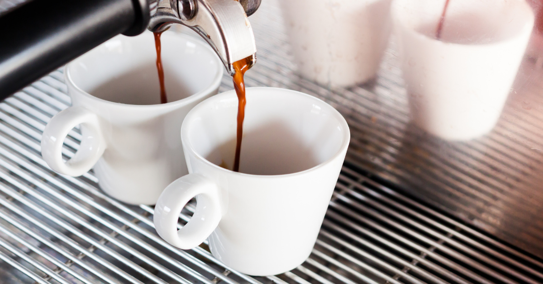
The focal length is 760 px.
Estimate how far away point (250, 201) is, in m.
0.284
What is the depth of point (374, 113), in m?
0.348
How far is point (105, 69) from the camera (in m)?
0.353
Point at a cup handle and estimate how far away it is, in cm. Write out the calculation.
Pixel: (200, 215)
Opposite edges: (170, 243), (206, 178)
Size in the image = √((206 − 170)² + (243 − 178)²) = 74 px
True size ≈ 2.8 cm
Depth = focal length × true size / size in the image = 760 × 2.8 / 74 = 28.8 cm
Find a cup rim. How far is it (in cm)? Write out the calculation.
Pixel: (264, 176)
Opposite edges: (181, 129), (350, 135)
Size in the image = √((350 − 181)² + (135 − 129)²) = 169 px
True size ≈ 6.7 cm
Depth = focal length × true size / size in the image = 760 × 6.7 / 169 = 30.1 cm
